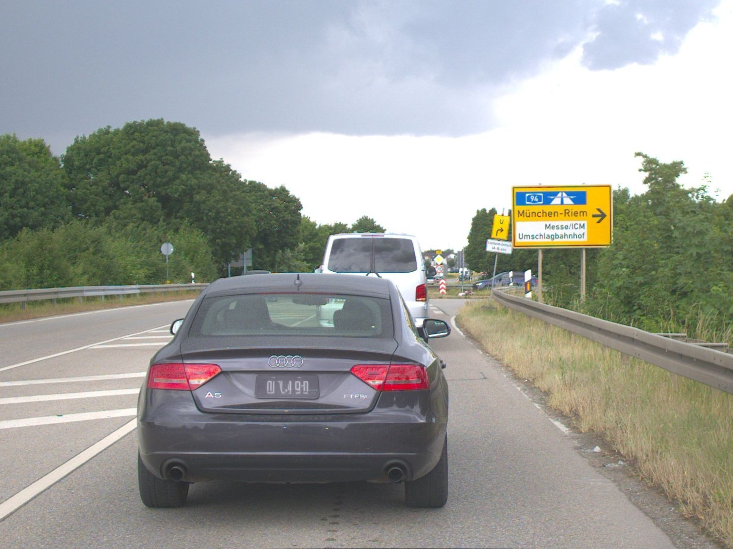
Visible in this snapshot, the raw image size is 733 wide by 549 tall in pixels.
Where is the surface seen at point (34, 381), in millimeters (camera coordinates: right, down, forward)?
(-3978, 1279, 18874)

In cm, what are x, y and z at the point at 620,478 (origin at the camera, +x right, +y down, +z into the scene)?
(175, 139, 1076)

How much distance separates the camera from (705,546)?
325 inches

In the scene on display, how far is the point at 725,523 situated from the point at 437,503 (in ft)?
5.29

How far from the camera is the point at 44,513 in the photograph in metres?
9.34

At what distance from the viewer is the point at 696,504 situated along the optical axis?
30.3 ft

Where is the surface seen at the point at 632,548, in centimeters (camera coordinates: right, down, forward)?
(140, 143, 825)

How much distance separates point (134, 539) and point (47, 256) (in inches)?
1856

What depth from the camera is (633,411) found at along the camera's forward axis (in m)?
13.7

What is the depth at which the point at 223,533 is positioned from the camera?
28.4 ft

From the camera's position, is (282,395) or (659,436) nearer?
(282,395)

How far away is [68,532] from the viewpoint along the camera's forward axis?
864cm

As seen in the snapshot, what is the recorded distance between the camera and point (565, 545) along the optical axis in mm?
8317

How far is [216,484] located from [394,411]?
1040mm

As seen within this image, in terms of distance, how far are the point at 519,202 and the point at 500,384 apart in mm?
18876

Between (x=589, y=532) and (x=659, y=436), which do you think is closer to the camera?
(x=589, y=532)

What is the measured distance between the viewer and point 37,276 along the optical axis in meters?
49.3

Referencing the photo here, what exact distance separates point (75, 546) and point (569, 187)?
98.6 ft

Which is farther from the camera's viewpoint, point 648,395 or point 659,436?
point 648,395

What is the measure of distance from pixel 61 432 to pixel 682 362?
547 centimetres

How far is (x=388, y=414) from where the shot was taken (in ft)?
27.5

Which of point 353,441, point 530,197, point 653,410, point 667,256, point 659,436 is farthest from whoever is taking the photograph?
point 530,197

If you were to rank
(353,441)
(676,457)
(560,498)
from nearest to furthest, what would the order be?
(353,441) → (560,498) → (676,457)
